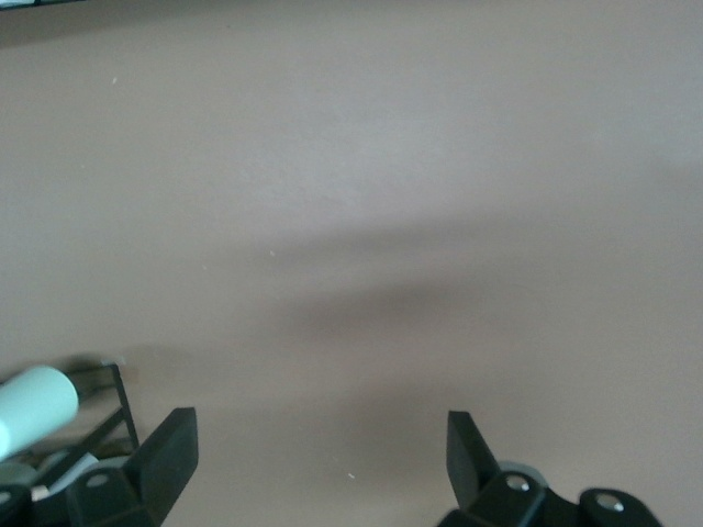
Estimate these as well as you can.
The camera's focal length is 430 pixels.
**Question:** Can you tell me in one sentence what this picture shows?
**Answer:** It shows a mostly bare grey-beige surface with black gripper fingers at the bottom and a pale mint-green rounded object by a black frame at the lower left.

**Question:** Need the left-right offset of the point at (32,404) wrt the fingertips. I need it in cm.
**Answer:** Left 32.6 cm.

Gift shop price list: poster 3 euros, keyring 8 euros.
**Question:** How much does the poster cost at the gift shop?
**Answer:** 3 euros

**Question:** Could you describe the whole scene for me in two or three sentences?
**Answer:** A plain, slightly shiny grey-beige surface fills most of the view, with soft shadows and a few tiny pale specks on it. Two black gripper fingers reach in from the bottom edge, one on the left and one on the right. At the lower left there is also a pale mint-green rounded object next to a thin black frame, and a bit of something dark-edged shows in the top left corner.

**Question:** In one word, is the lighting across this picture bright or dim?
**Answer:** Dim

